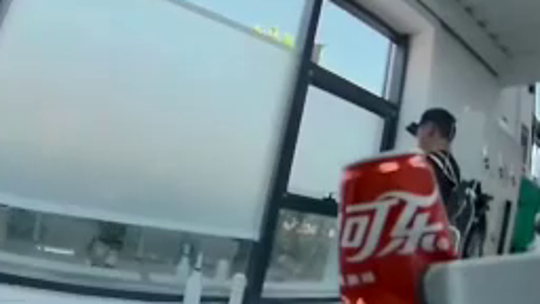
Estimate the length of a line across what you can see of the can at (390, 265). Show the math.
Physical size ≈ 6.5 cm
Edges: (339, 279), (456, 248)
Size in pixels = sqrt((456 - 339)^2 + (279 - 248)^2) = 121 px
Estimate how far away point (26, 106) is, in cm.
121.0
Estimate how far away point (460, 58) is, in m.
2.25
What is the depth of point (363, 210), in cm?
16.6
